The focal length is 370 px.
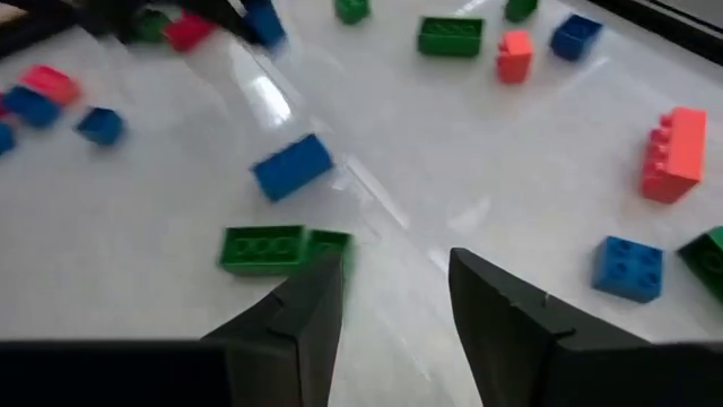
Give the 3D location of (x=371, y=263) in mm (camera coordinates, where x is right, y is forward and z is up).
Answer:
(7, 281, -46)

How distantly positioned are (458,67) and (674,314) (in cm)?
27.4

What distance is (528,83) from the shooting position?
35.1 centimetres

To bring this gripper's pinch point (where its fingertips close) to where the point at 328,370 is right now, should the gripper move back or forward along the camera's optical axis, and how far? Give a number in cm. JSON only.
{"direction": "back", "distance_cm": 2.6}

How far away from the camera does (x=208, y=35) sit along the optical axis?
1.529ft

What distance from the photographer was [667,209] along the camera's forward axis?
0.269m

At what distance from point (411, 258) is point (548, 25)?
0.301 m

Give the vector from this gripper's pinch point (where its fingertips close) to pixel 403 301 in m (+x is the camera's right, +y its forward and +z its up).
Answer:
(0.020, 0.154, -0.052)

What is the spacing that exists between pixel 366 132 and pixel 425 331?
7.34 inches

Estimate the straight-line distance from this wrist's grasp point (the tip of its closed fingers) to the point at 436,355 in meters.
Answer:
0.161

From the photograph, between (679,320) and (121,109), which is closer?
(679,320)

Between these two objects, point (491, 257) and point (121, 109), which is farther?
point (121, 109)

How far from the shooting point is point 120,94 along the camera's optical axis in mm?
430

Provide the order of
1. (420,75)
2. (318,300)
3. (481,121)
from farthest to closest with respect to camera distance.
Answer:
(420,75) → (481,121) → (318,300)

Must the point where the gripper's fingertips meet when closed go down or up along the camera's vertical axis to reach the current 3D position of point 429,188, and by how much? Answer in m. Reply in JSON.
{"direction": "up", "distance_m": 0.031}

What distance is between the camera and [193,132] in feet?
1.249

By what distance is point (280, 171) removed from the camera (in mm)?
311

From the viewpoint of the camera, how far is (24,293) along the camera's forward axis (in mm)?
310

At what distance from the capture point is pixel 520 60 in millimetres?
334

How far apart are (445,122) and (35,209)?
40.7 centimetres

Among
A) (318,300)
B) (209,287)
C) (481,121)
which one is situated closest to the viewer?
(318,300)

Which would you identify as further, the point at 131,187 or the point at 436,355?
the point at 131,187

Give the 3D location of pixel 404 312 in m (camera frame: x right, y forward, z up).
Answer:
(0.031, 0.259, -0.077)

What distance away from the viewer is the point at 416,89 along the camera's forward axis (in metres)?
0.367

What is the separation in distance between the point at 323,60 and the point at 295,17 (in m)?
0.097

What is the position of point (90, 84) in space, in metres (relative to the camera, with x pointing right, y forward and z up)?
(-0.334, 0.449, 0.147)

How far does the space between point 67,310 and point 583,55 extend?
0.517 metres
